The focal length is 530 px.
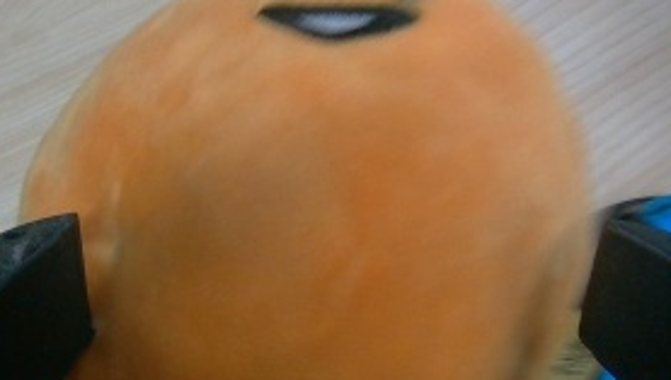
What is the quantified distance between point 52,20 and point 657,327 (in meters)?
0.24

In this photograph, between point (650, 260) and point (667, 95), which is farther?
point (667, 95)

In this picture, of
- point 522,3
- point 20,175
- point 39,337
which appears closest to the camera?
point 39,337

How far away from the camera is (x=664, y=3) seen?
22.2 cm

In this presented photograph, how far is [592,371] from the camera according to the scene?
0.14 m

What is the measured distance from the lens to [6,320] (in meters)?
0.06

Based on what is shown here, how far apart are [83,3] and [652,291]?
238 mm

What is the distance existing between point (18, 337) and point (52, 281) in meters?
0.01

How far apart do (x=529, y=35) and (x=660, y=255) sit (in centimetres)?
15.8

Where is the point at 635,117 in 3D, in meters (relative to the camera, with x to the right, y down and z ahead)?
(0.107, -0.026, 0.200)

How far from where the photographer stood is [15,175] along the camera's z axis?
19.2cm

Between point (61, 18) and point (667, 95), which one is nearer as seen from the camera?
point (667, 95)

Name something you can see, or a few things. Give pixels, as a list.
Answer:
- plush [306,269]

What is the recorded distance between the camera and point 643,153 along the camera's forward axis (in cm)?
19.4

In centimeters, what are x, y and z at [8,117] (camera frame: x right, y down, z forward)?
(-13.3, -3.0, 20.4)

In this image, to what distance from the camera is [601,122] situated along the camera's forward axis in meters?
0.20

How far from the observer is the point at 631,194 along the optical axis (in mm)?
188

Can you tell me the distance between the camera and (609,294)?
0.09 meters
